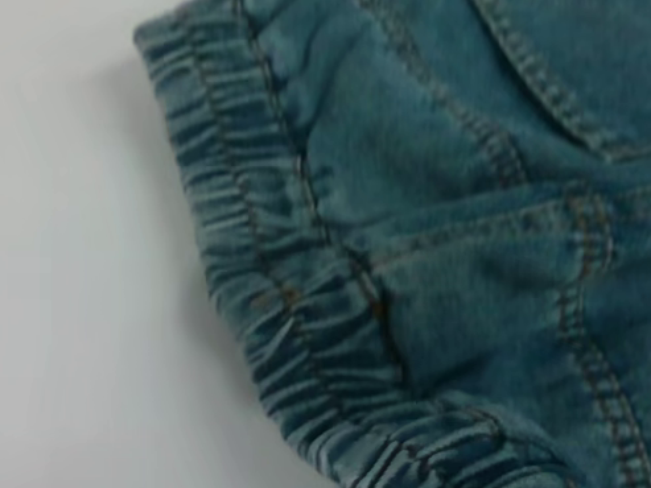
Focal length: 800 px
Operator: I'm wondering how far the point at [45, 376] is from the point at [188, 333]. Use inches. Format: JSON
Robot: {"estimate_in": 1.8}
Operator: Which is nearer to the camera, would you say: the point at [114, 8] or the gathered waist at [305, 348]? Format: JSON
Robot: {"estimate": "gathered waist at [305, 348]"}
